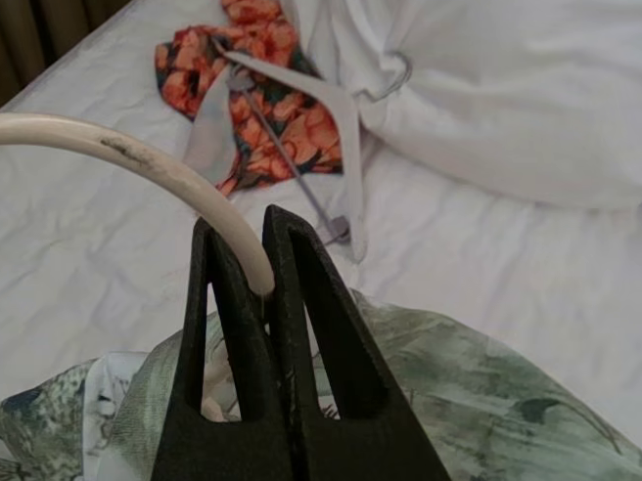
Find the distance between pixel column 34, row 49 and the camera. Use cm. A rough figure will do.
I'd say 169 cm.
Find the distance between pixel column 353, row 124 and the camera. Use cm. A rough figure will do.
I'd say 98 cm.
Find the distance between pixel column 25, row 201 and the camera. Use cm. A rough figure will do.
I'd say 93 cm.
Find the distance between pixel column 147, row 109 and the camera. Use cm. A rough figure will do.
I'd say 105 cm.
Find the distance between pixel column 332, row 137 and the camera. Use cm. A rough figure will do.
I'd say 101 cm.
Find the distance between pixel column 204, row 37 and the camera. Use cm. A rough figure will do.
I'd say 107 cm.
